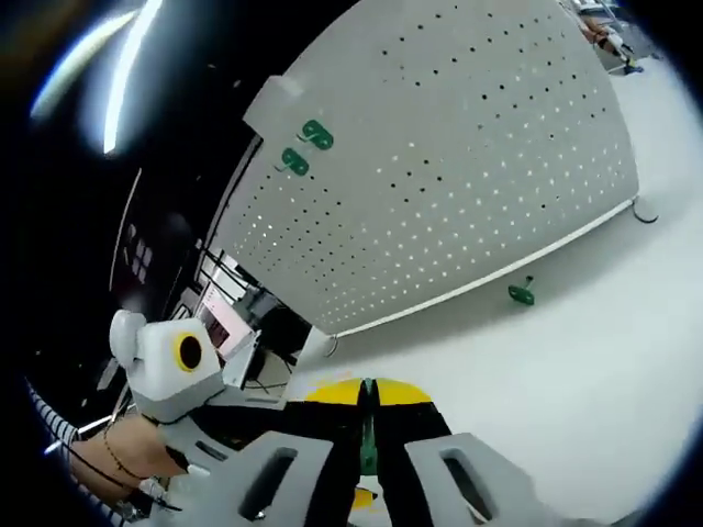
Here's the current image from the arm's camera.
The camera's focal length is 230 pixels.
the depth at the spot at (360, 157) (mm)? 257 millimeters
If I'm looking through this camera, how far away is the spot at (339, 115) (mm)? 225 millimeters
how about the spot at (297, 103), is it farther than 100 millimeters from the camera yep
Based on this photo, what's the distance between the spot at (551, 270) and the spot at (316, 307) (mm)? 445 millimeters
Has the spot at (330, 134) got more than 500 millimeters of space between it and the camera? nope
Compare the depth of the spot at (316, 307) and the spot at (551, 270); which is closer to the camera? the spot at (551, 270)
